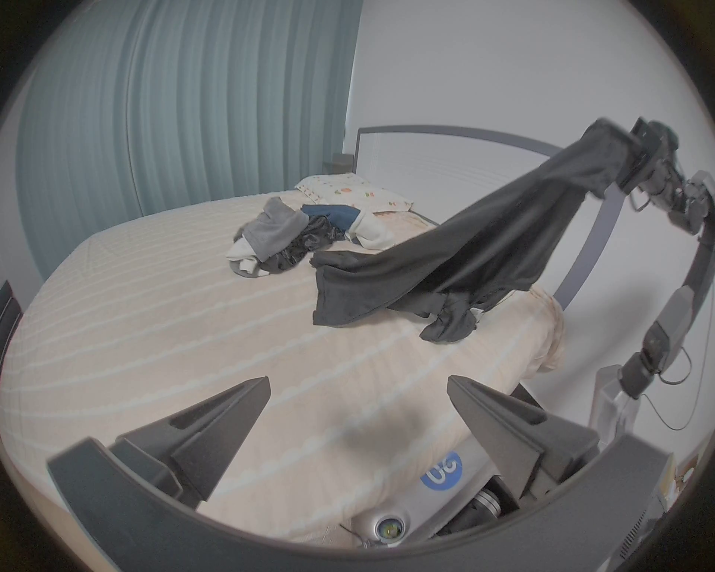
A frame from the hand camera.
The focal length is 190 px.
Of pixel (258, 330) and pixel (336, 291), the one sitting further away is pixel (336, 291).
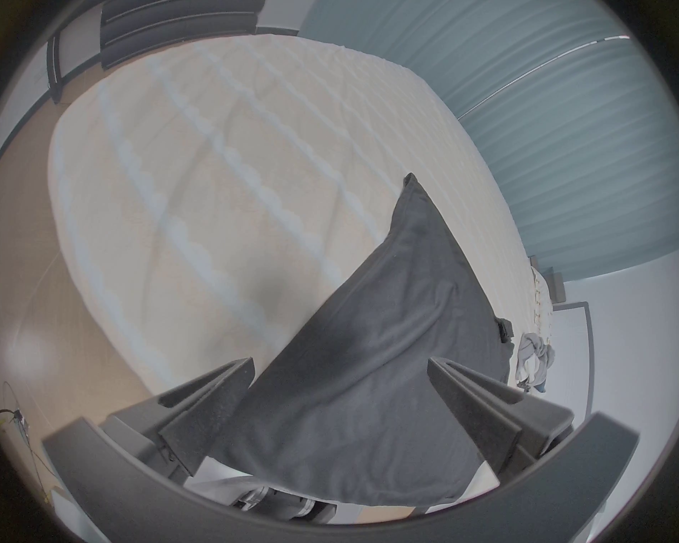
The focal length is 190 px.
Of pixel (345, 338) and pixel (204, 250), the one sitting further away is pixel (345, 338).
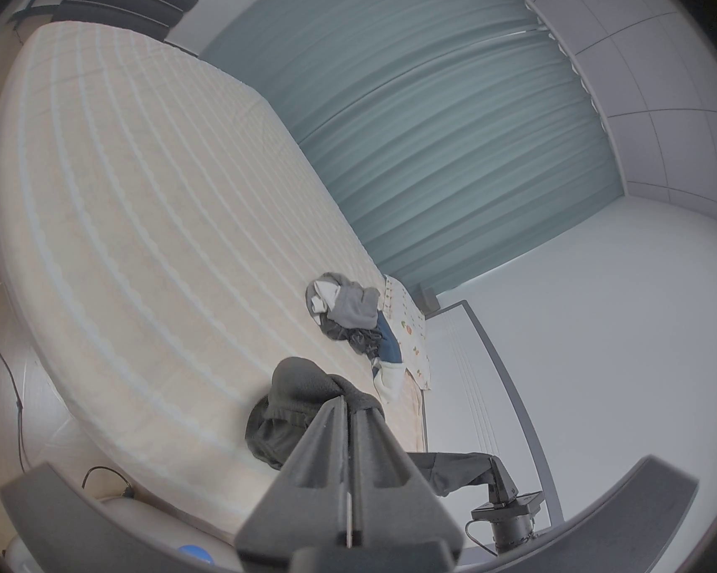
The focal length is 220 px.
Of pixel (353, 315) and pixel (391, 150), the one sitting further away is pixel (391, 150).
